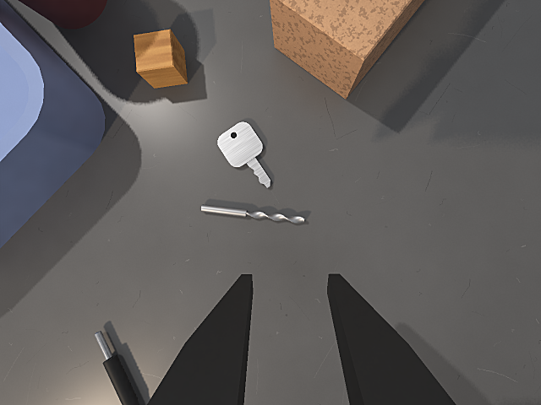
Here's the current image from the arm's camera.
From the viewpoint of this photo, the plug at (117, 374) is 170 mm away.
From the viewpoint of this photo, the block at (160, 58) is 161 mm away.
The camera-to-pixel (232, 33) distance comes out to 182 mm.
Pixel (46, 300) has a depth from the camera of 183 mm.
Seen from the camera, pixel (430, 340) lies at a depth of 165 mm.
